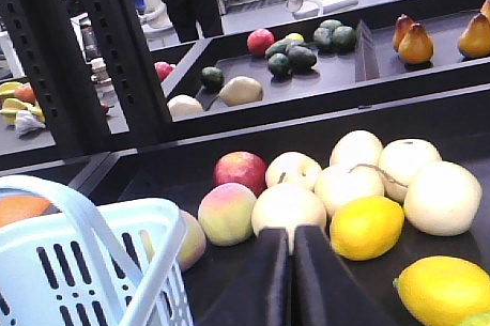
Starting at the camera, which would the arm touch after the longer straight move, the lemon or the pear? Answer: The pear
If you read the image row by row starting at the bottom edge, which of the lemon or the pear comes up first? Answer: The lemon
